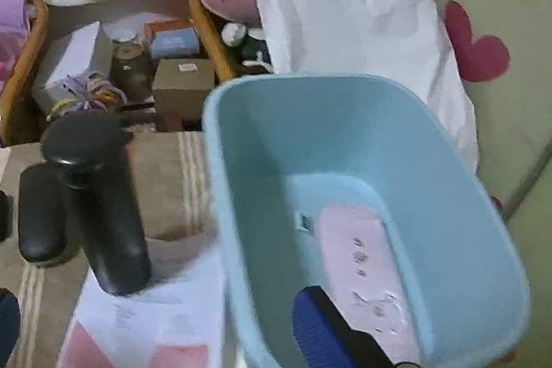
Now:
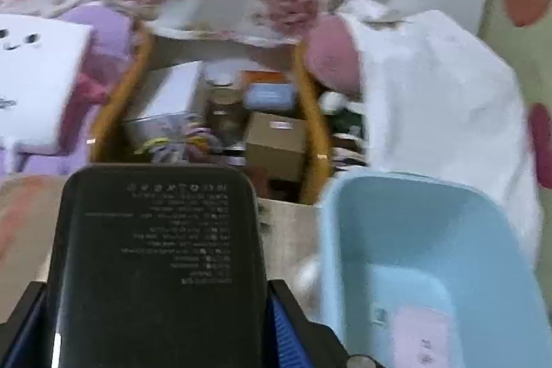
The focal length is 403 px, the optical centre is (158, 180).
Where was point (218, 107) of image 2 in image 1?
[123, 62]
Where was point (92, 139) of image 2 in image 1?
[0, 114]
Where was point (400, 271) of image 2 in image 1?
[319, 176]
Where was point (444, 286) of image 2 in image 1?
[369, 184]
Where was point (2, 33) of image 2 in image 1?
out of view
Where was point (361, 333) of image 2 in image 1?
[287, 242]
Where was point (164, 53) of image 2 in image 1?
[63, 22]
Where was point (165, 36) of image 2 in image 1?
[62, 5]
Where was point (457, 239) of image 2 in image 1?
[371, 132]
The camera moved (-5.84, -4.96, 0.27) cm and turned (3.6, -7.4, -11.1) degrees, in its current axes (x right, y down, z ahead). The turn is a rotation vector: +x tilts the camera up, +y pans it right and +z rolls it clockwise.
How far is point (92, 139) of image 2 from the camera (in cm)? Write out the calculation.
In image 1: (0, 114)
Lens distortion: too large to triangulate
Depth by eye: about 78.9 cm
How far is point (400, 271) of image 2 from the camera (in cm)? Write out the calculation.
In image 1: (319, 176)
Lens distortion: too large to triangulate
Depth by eye: about 46.2 cm
